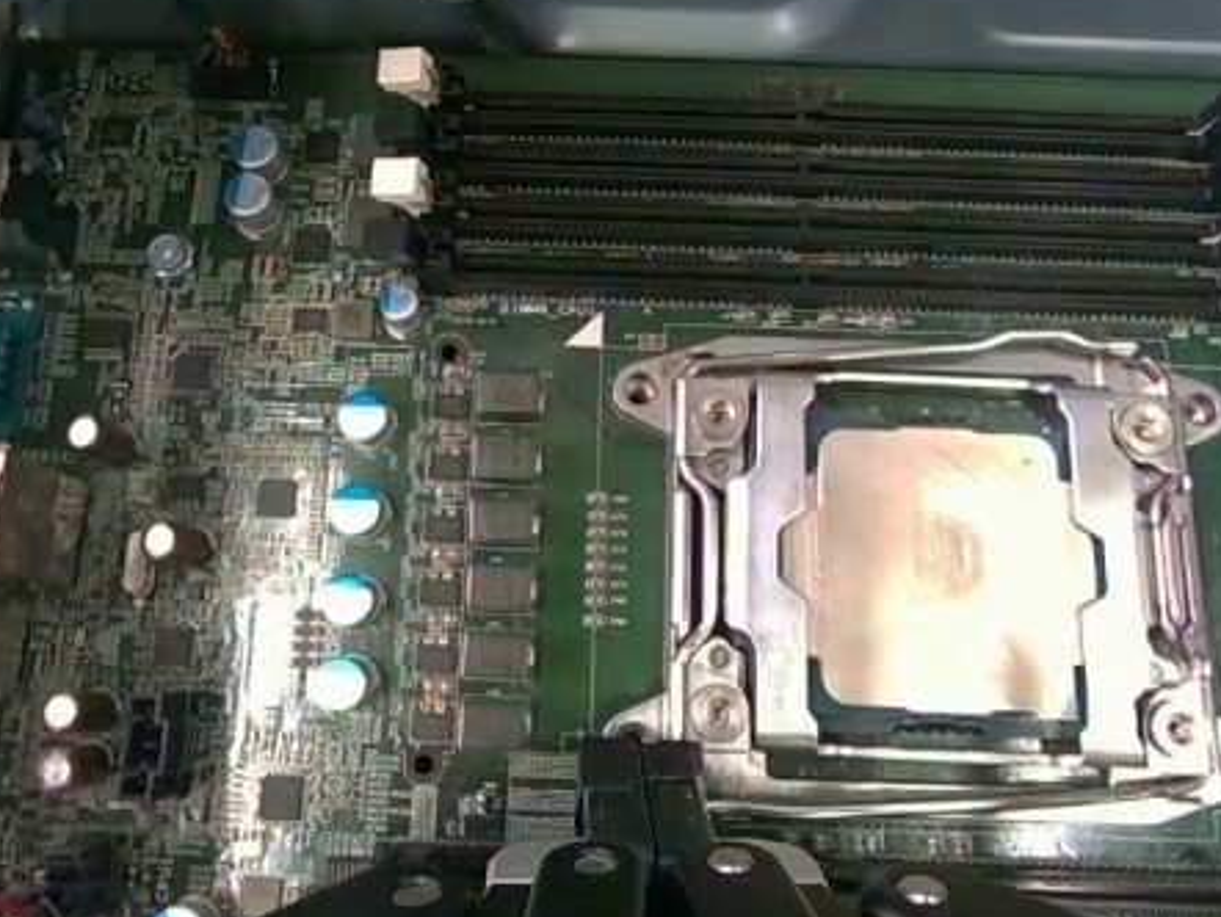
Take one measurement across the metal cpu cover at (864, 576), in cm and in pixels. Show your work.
Actual span: about 8.3 cm
Edges: (671, 575), (1201, 579)
Apparent span = sqrt((1201 - 671)^2 + (579 - 575)^2) = 530 px
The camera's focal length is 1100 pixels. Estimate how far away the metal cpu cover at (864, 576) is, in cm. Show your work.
Depth = focal length * actual span / apparent span = 1100 * 8.3 / 530 = 17.2 cm
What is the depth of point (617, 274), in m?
0.19
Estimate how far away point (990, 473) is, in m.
0.17
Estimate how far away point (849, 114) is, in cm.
19.3
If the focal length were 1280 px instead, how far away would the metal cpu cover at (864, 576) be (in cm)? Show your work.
Depth = focal length * actual span / apparent span = 1280 * 8.3 / 530 = 20.0 cm
